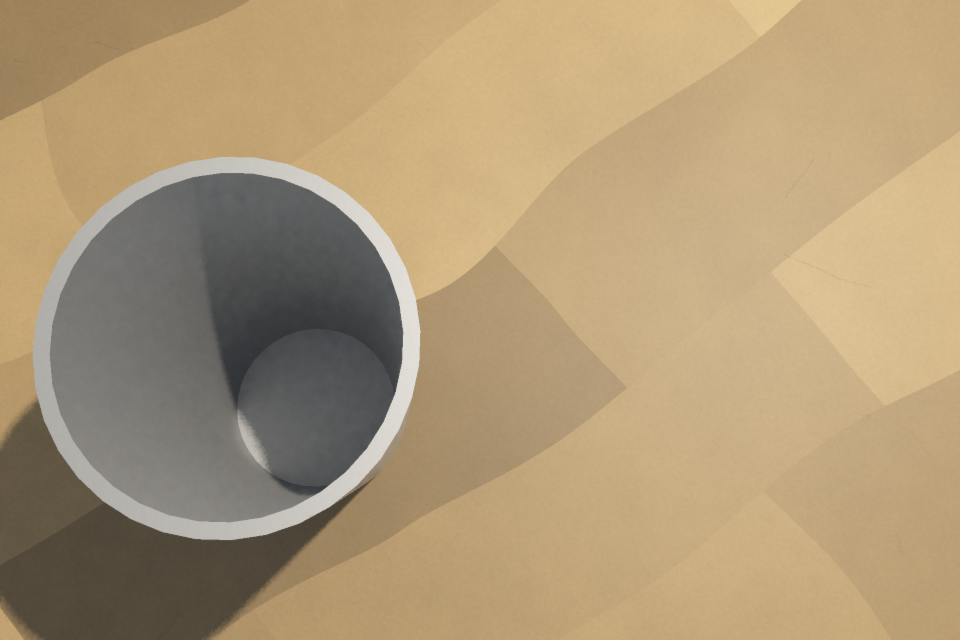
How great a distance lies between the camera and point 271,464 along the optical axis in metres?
0.312

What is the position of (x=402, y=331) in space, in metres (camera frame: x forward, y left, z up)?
(0.212, 0.014, -0.002)

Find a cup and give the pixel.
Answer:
(227,349)

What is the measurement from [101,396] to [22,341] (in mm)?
108

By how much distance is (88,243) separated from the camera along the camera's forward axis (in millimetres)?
212

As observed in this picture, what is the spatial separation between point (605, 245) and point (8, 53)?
17.8 centimetres

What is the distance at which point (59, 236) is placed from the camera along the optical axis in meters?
0.328

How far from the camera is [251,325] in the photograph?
0.298m

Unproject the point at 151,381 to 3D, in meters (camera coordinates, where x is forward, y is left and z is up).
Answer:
(0.255, 0.071, -0.013)

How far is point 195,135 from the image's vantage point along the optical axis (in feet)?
1.091

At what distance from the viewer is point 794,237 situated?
0.325 meters

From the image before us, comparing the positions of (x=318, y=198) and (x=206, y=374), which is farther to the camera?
(x=206, y=374)

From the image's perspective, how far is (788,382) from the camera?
318mm

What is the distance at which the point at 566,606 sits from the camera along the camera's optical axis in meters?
0.308

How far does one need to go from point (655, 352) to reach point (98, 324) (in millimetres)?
152

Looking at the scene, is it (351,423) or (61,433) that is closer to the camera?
(61,433)

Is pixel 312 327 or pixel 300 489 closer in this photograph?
pixel 300 489

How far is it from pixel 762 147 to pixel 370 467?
0.175 m
